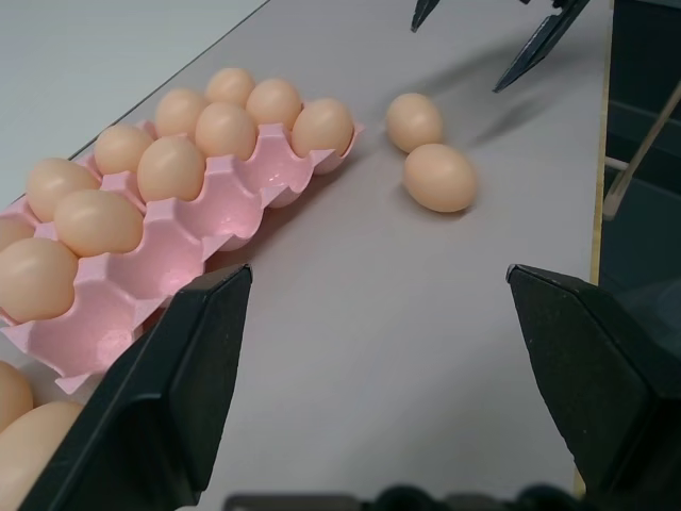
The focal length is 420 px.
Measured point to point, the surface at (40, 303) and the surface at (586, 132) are fourteen inches apart.
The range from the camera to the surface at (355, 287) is nine inches.
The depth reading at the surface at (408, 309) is eight inches.
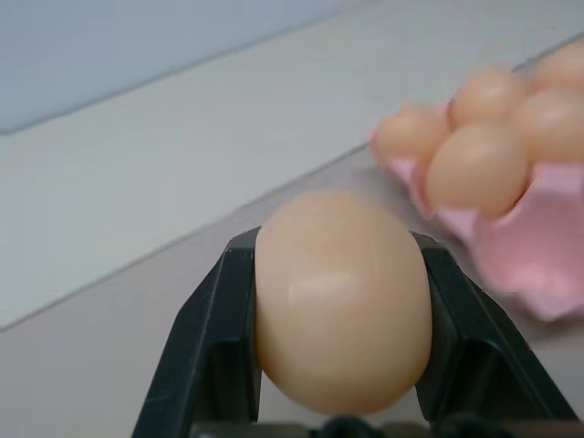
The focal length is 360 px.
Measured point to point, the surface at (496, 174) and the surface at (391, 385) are four inches apart.
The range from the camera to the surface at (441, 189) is six inches.
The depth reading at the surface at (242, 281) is three inches.
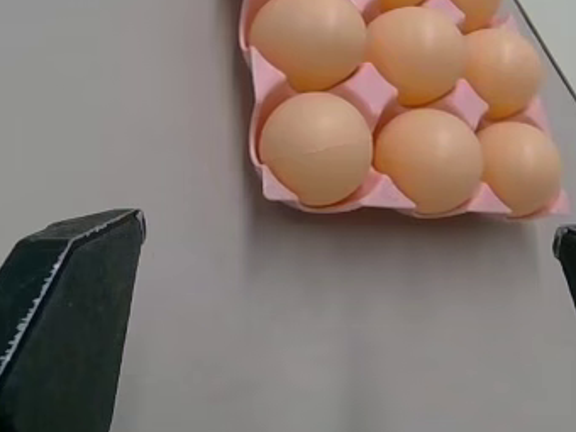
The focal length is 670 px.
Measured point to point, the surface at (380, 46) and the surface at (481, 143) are two inches apart.
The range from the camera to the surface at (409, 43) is ten inches.
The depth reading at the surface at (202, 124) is ten inches.
